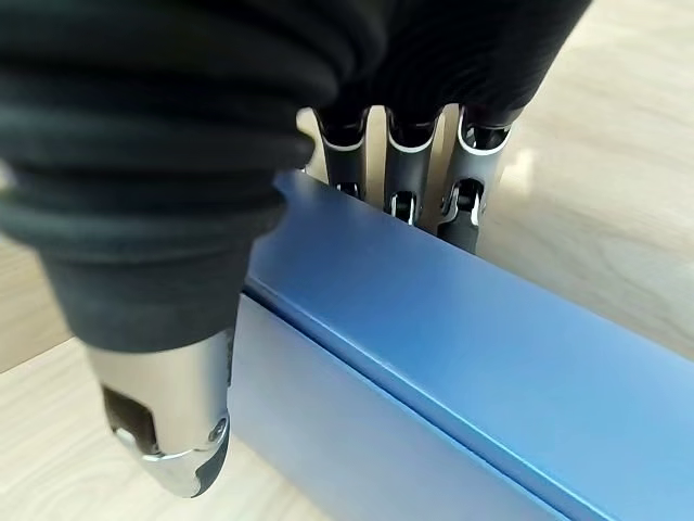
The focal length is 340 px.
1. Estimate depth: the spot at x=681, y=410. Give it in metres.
0.082 meters.
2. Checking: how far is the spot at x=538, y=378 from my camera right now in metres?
0.088 meters.
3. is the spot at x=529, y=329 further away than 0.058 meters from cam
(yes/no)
Yes.
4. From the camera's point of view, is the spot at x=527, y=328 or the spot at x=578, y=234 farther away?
The spot at x=578, y=234.
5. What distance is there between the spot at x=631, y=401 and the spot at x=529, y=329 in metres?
0.028 meters.
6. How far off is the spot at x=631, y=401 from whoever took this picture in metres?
0.085 meters.
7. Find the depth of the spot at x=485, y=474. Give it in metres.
0.080 meters.
